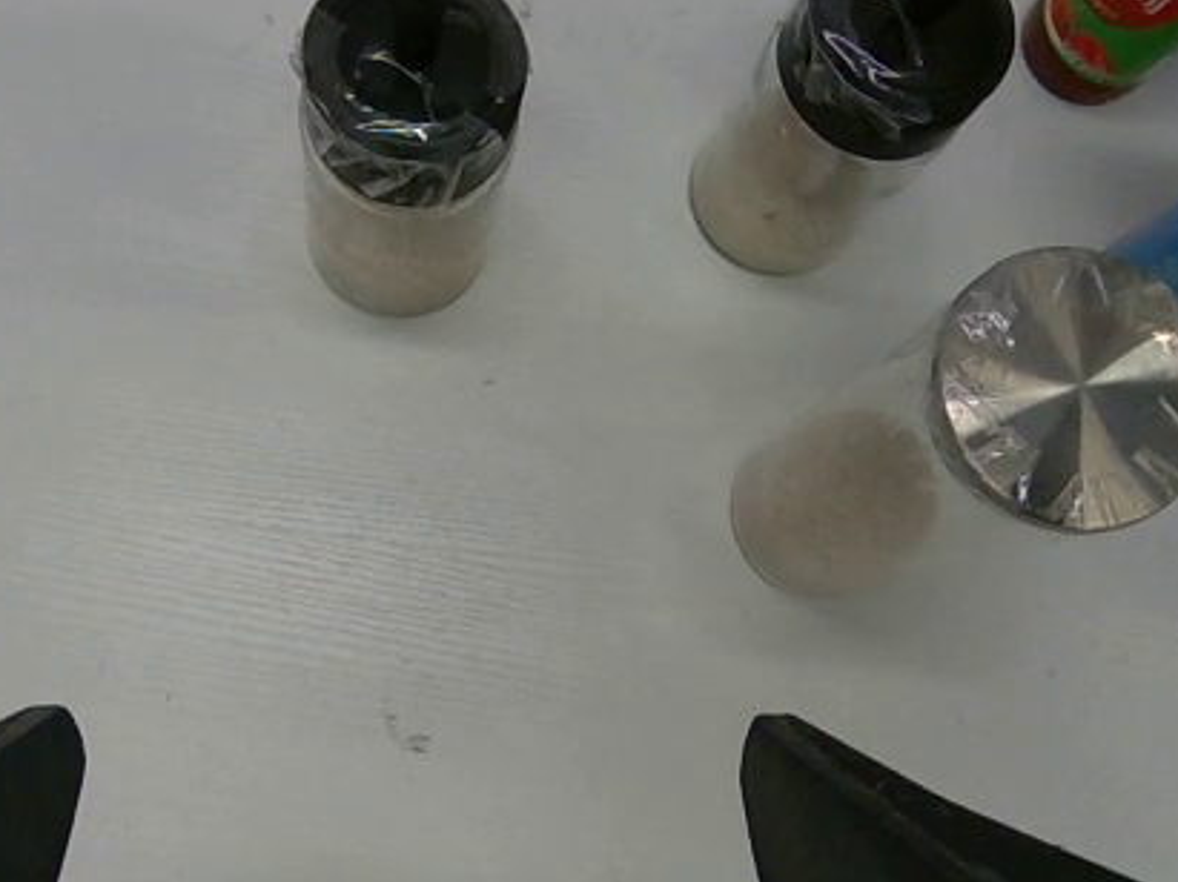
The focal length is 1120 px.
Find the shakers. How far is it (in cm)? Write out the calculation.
Position in the image: (408, 130)
Endpoints: (298, 104), (511, 149)
Apparent size = √((511 - 298)² + (149 - 104)²) = 218 px
Actual size ≈ 5.7 cm
Depth = focal length · actual size / apparent size = 1120 · 5.7 / 218 = 29.3 cm
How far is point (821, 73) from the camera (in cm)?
31.0
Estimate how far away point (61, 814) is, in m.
0.143
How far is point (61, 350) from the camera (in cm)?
38.5
